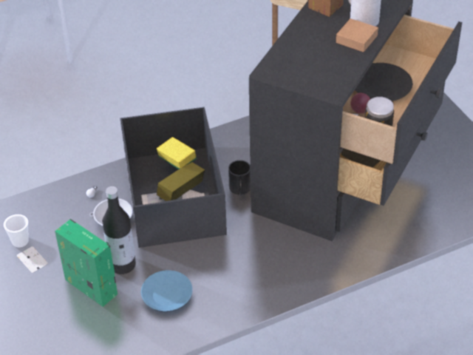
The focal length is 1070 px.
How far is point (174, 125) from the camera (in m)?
3.282
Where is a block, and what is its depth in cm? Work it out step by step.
Pixel: (180, 182)
Edge pixels: (174, 173), (186, 191)
Size in the image = √((186 − 174)² + (191 − 173)²) = 22 px
Real size ≈ 6.5 cm
Depth = focal length × real size ÷ size in the image = 1070 × 6.5 ÷ 22 = 316.1 cm
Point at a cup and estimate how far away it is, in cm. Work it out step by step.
Pixel: (17, 230)
Edge pixels: (12, 216), (25, 245)
Size in the image = √((25 − 12)² + (245 − 216)²) = 32 px
Real size ≈ 9.2 cm
Depth = focal length × real size ÷ size in the image = 1070 × 9.2 ÷ 32 = 307.6 cm
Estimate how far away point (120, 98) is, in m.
4.849
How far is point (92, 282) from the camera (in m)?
2.885
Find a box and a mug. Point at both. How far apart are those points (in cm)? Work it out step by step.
Box: at (357, 35), depth ≈ 288.1 cm
Mug: at (239, 177), depth ≈ 317.2 cm
Offset in the image plane ≈ 49.7 cm
Depth offset = 317.2 − 288.1 = 29.1 cm
Total distance = √(offset in the image plane² + depth offset²) = √(49.7² + 29.1²) = 57.6 cm
